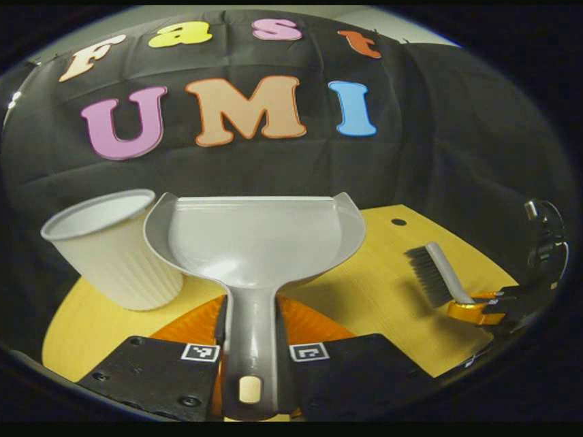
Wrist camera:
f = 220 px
Q1. Looking at this photo, what's the depth of the spot at (158, 346) (centimeters)?
A1. 5.8 centimetres.

Q2. In this picture, how far from the camera is the spot at (329, 325) (centimeters)?
A2. 9.9 centimetres.

Q3. Quick one: depth of the spot at (309, 345) (centimeters)?
A3. 7.2 centimetres.

Q4. Would you say the spot at (186, 325) or the spot at (163, 341) is farther from the camera?
A4. The spot at (186, 325).

